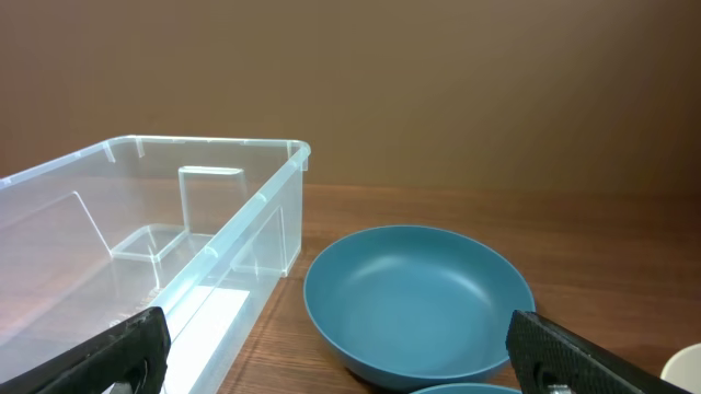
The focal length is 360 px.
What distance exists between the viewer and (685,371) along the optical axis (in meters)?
0.23

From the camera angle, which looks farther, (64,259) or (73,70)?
(73,70)

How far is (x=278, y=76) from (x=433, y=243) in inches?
14.22

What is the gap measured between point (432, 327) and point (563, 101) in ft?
1.34

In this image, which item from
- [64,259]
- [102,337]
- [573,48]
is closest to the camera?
[102,337]

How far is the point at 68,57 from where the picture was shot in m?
0.61

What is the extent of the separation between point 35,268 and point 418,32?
543 mm

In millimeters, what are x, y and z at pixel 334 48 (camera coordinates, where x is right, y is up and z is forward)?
(-19, 223, 537)

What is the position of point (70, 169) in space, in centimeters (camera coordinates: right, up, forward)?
(-31.2, 3.0, 39.6)

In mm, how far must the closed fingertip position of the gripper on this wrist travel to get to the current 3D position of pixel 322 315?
244

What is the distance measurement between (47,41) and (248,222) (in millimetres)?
620

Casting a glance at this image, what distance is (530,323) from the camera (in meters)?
0.09

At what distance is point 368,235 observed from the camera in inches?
15.69

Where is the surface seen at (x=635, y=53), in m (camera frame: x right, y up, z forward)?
(0.399, 0.198, 0.486)

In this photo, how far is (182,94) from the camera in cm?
60.6

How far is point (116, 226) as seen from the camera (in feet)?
1.50

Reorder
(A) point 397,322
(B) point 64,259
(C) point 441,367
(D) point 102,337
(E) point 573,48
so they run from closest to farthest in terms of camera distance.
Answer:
(D) point 102,337
(C) point 441,367
(A) point 397,322
(B) point 64,259
(E) point 573,48

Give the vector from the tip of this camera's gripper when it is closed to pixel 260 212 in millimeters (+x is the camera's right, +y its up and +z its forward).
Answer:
(-71, 21, 195)

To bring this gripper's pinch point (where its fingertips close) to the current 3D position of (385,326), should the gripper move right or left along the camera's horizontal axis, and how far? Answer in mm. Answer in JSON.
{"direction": "right", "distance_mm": 36}

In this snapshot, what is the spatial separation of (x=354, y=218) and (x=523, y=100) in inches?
12.25

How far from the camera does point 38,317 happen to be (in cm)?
34.9

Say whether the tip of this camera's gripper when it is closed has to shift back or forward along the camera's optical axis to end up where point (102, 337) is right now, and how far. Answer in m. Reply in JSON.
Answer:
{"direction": "back", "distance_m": 0.022}

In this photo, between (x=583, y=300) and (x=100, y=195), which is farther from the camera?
(x=100, y=195)

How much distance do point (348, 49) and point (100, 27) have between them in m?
0.41

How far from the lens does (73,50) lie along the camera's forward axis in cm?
60.0

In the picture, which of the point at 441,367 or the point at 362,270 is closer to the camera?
the point at 441,367

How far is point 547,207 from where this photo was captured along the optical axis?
1.804 feet
